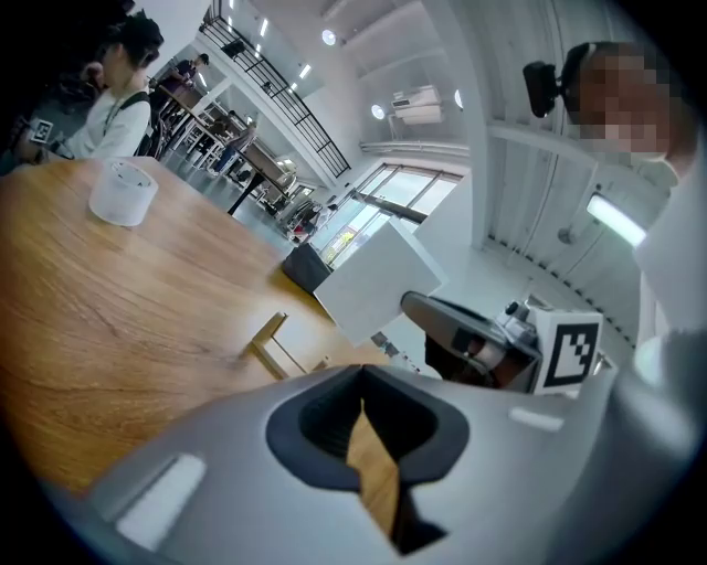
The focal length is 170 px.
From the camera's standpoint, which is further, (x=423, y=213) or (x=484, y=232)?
(x=423, y=213)

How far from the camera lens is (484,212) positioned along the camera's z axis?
1801 millimetres

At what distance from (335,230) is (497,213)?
3.955 m

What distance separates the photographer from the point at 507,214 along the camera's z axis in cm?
173.3

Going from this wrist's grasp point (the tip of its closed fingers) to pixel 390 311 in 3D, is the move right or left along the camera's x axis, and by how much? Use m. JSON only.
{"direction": "right", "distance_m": 0.029}

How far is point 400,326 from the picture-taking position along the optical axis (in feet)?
8.740

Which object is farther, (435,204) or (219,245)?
(435,204)

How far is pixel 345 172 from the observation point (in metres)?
5.523

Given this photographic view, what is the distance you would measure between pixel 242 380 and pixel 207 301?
4.96 inches

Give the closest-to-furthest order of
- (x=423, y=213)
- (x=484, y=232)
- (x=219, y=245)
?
(x=219, y=245) < (x=484, y=232) < (x=423, y=213)

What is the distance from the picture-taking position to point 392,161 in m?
4.846

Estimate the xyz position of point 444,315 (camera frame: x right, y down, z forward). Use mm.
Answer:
(77, 30, 136)

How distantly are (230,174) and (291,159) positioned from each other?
2.059 meters

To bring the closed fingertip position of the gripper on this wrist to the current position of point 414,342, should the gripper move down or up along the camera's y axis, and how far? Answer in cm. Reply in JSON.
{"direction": "down", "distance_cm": 92.4}

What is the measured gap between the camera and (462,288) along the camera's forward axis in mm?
2409

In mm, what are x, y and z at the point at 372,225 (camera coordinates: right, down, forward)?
(415, -1482, 4299)

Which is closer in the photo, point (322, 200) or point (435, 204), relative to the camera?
point (435, 204)

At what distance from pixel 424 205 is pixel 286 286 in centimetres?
419.8

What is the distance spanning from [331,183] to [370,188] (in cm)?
152.6

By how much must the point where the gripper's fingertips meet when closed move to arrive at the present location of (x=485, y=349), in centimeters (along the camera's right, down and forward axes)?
(9.9, 0.4, 0.3)

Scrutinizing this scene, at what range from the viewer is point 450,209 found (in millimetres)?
2970

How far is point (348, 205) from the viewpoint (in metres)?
4.979

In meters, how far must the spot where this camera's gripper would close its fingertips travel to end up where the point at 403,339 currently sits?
2.711

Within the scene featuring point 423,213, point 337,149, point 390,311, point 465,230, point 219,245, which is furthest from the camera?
point 337,149

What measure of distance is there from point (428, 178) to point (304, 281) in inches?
197.92

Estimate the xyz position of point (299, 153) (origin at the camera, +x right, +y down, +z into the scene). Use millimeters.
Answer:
(-1836, -4085, 4415)

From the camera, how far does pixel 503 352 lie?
0.341 feet
